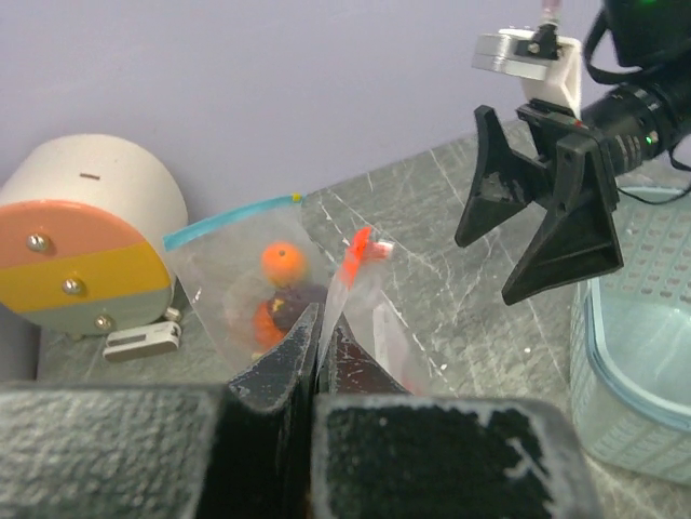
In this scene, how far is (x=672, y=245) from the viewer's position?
508 millimetres

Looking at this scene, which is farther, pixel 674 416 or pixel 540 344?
pixel 540 344

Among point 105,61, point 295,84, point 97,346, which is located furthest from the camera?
point 295,84

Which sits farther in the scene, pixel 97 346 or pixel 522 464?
pixel 97 346

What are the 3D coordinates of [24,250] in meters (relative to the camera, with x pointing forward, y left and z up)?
(0.499, 0.382, 0.014)

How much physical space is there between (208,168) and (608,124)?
60.2 cm

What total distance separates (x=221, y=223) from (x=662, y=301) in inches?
22.41

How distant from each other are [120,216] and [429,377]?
0.425m

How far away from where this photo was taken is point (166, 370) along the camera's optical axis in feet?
1.941

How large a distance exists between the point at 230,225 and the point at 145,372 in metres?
0.279

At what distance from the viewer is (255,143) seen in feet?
2.379

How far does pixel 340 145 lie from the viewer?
800 millimetres

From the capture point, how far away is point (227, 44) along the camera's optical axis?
60.6 centimetres

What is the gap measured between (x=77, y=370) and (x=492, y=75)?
899 millimetres

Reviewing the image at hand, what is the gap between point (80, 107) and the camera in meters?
0.580

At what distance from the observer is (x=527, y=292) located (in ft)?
0.987

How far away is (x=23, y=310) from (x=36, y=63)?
324 millimetres

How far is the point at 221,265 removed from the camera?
452mm

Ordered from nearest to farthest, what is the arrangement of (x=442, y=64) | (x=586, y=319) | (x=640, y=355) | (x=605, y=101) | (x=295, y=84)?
(x=605, y=101), (x=586, y=319), (x=640, y=355), (x=295, y=84), (x=442, y=64)

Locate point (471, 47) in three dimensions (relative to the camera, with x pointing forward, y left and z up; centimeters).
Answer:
(77.7, -23.5, 39.9)

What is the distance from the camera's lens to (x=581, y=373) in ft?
1.401

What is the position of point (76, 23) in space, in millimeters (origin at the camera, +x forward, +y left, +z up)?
(520, 334, 297)

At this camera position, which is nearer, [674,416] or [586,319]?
[674,416]
